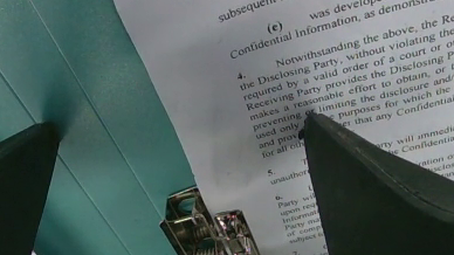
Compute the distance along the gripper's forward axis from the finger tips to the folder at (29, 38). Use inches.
about 0.4 in

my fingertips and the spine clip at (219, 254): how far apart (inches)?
about 2.6 in

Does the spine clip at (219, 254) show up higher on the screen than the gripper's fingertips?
no

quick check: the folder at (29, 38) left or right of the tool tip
left

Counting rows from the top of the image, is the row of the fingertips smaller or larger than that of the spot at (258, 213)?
smaller

